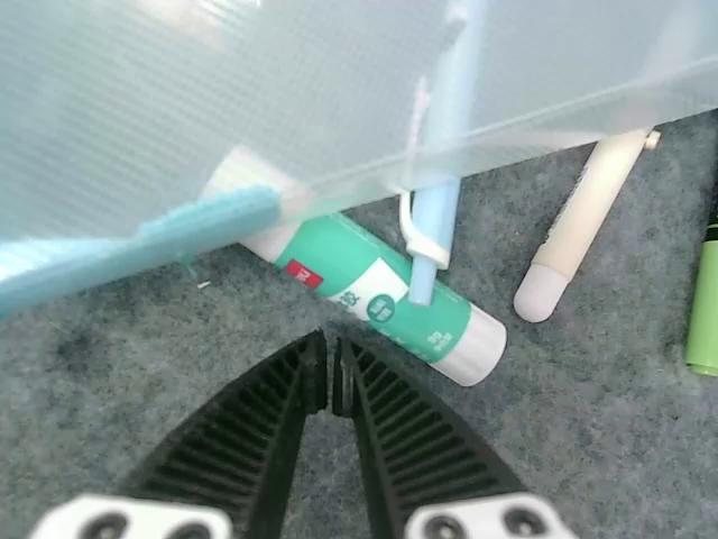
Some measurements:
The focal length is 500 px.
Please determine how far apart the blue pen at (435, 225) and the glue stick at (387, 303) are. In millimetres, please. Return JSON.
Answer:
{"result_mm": 24}
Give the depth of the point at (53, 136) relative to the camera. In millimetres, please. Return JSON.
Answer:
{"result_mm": 122}
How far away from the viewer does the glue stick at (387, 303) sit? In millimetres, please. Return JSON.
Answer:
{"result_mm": 131}
